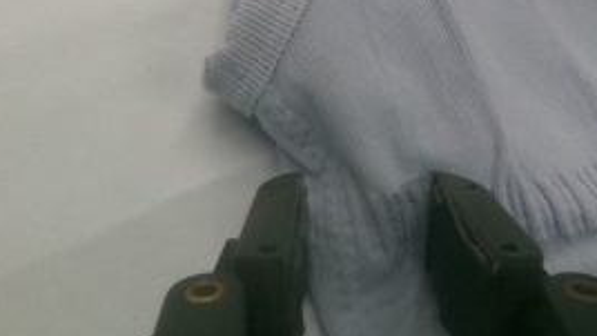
Query: How far is the spot at pixel <341, 299> from me, looking through this camera?
a) 1.1 cm b) 2.3 cm c) 4.6 cm d) 9.3 cm
Result: d)
Query: How far is the spot at pixel <112, 152> from me, looking through this camera?
a) 17.8 cm b) 11.2 cm
Result: b)
Query: How far is the spot at pixel <275, 176> from me, looking through this camera?
a) 9.8 cm b) 17.8 cm
Result: a)
Query: How far is the spot at pixel <529, 261> from me, looking through this camera?
a) 6.8 cm b) 0.9 cm c) 3.5 cm d) 1.8 cm
Result: a)
Query: How far is the spot at pixel <90, 305> from me, looking through this camera?
a) 9.6 cm b) 6.7 cm
Result: a)
Query: How far is the spot at pixel <268, 317> from me, looking through this camera?
a) 1.7 cm b) 3.5 cm c) 14.6 cm d) 7.1 cm
Result: d)
Query: Is the spot at pixel <152, 107> less than 20 cm out from the lens?
a) No b) Yes
Result: b)
